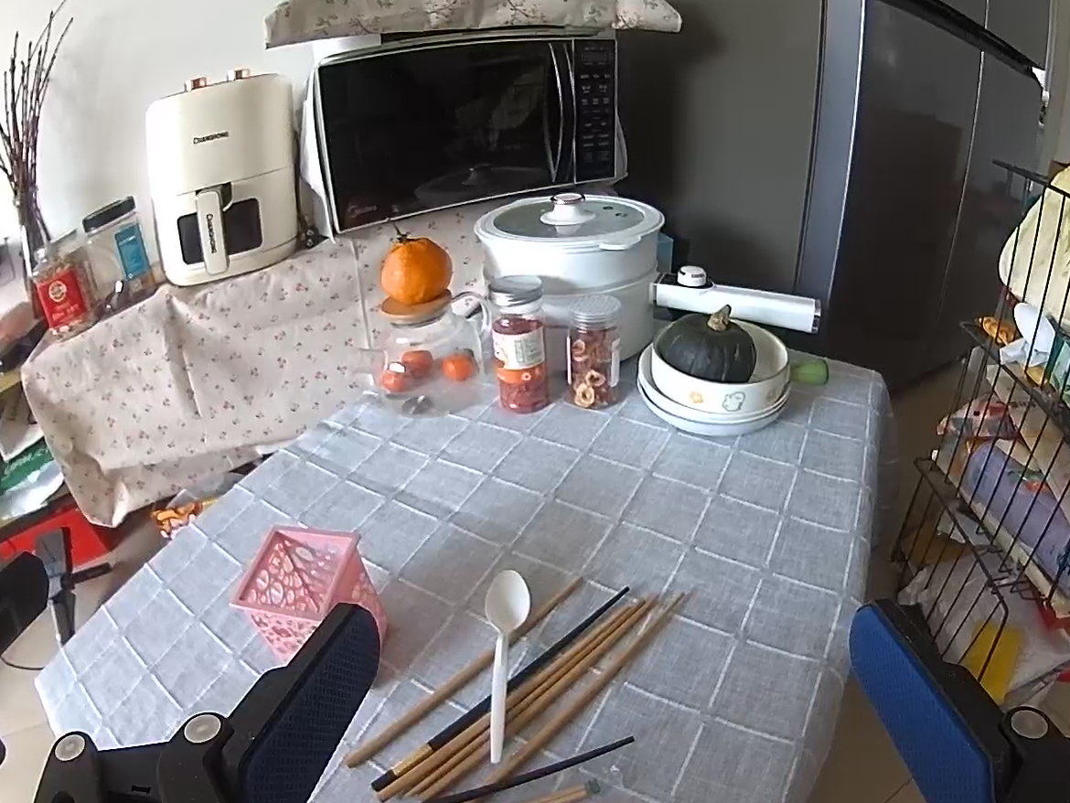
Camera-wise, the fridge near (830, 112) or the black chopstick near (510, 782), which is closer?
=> The black chopstick
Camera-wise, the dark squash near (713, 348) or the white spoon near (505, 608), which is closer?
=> The white spoon
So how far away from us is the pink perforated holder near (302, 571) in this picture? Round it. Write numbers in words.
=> Thirty-seven centimetres
